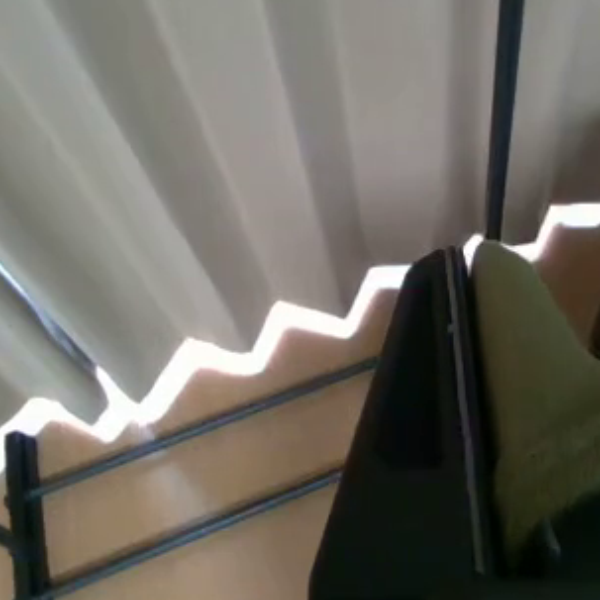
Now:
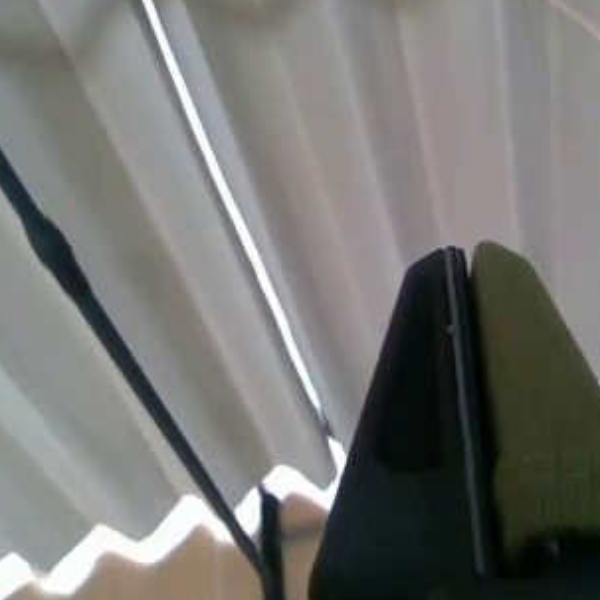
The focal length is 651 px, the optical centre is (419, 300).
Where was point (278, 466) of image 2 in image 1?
[31, 400]
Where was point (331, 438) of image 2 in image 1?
[93, 365]
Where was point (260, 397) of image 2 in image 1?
out of view
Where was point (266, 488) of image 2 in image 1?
[15, 428]
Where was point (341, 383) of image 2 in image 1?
[78, 293]
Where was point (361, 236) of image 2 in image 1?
[48, 86]
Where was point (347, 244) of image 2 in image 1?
[31, 99]
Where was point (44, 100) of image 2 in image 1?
out of view
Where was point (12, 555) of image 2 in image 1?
out of view
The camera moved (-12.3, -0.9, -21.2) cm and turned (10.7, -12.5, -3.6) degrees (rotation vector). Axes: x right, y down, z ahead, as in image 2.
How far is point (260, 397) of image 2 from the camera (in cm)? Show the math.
In image 1: out of view, so can't triangulate
Estimated depth: about 112.5 cm
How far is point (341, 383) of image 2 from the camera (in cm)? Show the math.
In image 1: (78, 293)
Lens distortion: small
With the camera's turn undone = (78, 293) rotated by (-10.7, 12.5, 3.6) degrees = (237, 396)
Disparity in x = 237 - 341 = -104 px
Pixels from centre = 237 - 419 = -182 px
Depth = (focal length * move right - pixels from centre * move ahead) / disparity = (651 * (-12.3) - (-182) * (-21.2)) / (-104) = (-8007.3 - 3858.4) / (-104) = -11865.7 / (-104) = 114.1 cm
